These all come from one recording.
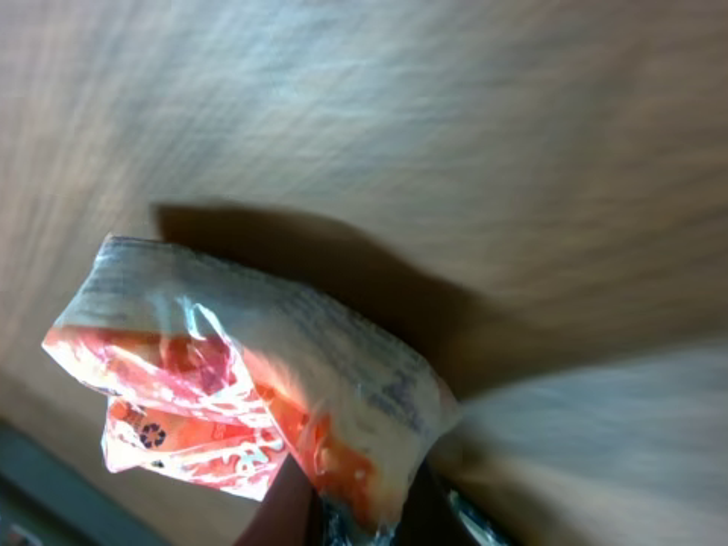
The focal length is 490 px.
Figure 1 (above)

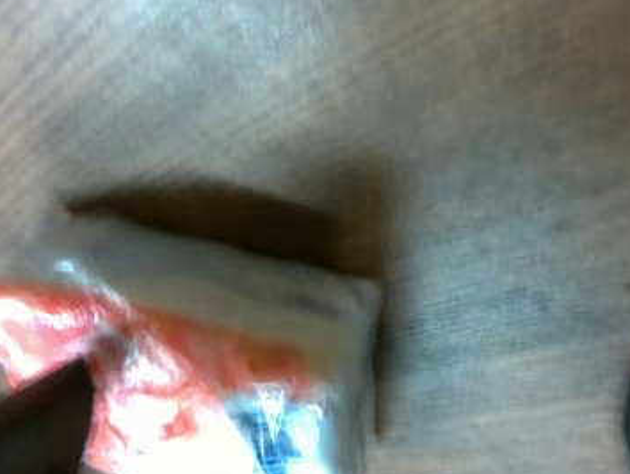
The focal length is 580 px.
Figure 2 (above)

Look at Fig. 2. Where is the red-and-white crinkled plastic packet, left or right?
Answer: left
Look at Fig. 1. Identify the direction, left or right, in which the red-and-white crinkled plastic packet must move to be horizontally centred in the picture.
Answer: right
